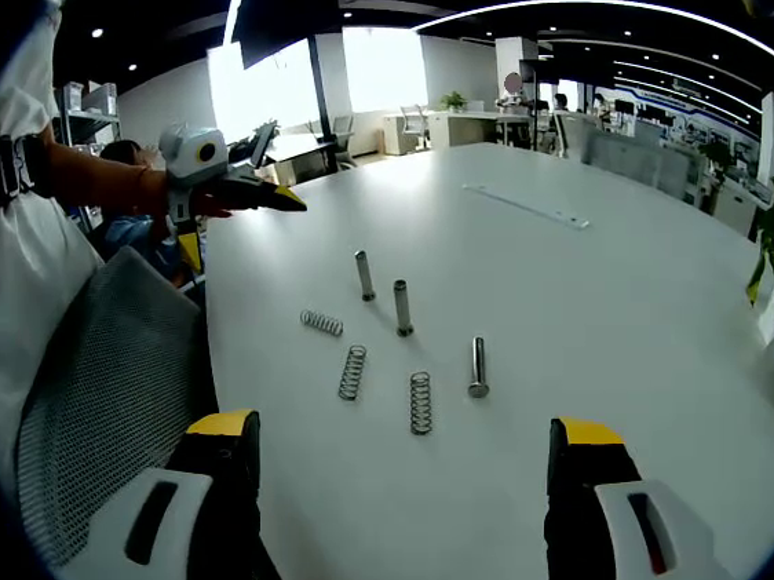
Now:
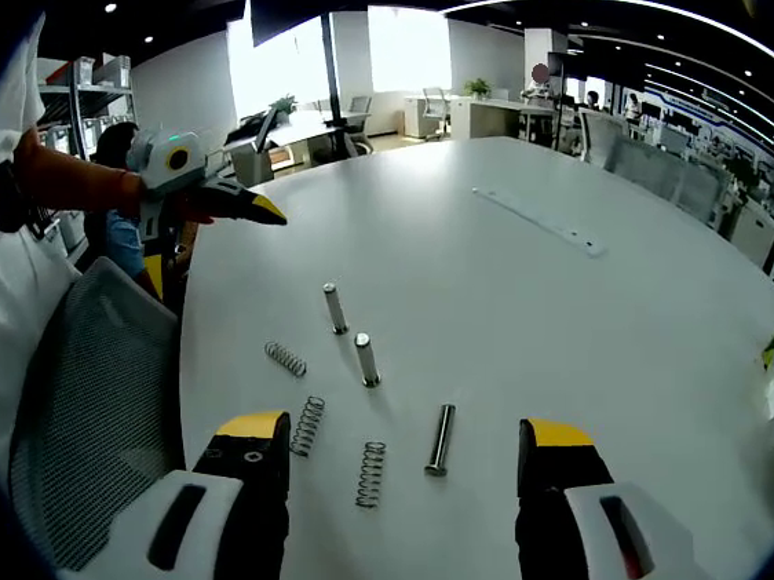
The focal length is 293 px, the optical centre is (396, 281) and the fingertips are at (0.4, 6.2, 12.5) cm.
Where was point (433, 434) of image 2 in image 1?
[469, 360]
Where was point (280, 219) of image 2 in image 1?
[300, 206]
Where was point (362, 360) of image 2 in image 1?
[399, 308]
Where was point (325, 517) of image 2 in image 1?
[381, 447]
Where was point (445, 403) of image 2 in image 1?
[474, 337]
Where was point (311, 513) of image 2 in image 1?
[367, 445]
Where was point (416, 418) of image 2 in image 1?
[450, 355]
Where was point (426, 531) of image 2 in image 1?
[480, 445]
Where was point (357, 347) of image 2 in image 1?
[395, 293]
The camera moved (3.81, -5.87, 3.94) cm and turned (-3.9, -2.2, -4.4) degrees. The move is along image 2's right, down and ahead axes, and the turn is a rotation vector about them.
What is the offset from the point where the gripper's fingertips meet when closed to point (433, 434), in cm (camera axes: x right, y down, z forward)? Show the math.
Same point in image 1: (469, 360)
Lens distortion: too large to triangulate
Estimated depth ≈ 20.6 cm
Right of the camera ≈ 2.9 cm
Down from the camera ≈ 12.0 cm
Offset = (right, down, depth) - fingertips = (2.9, 12.0, 20.6) - (0.4, 6.2, 12.5) = (2.5, 5.8, 8.1) cm
Between the fingers? no
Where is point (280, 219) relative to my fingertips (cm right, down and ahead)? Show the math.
Same point in image 1: (300, 206)
Lens distortion: too large to triangulate
Estimated depth ≈ 30.2 cm
Right of the camera ≈ -12.9 cm
Down from the camera ≈ -6.8 cm
Offset = (right, down, depth) - fingertips = (-12.9, -6.8, 30.2) - (0.4, 6.2, 12.5) = (-13.3, -13.0, 17.7) cm
Between the fingers? no
